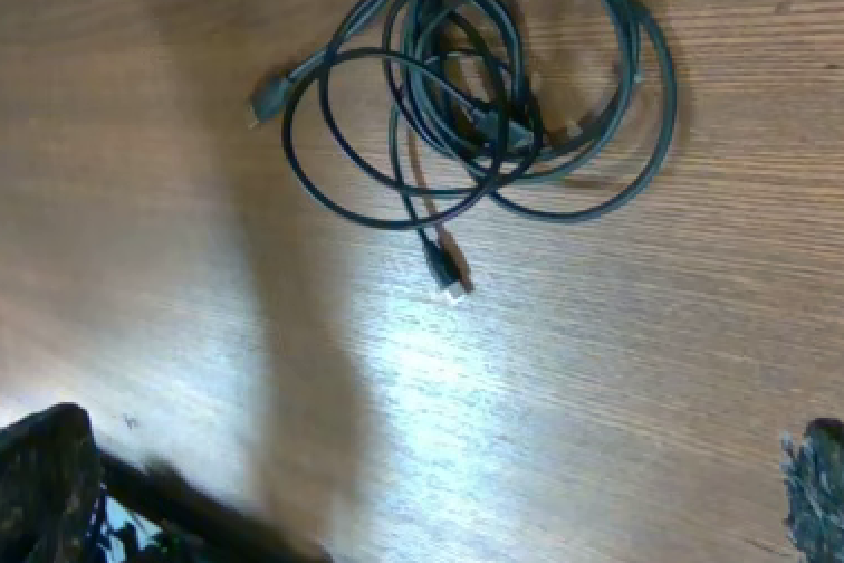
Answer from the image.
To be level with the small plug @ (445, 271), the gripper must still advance 7.9 inches.
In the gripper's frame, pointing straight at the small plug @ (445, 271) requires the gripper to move down.
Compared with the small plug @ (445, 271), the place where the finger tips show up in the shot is lower.
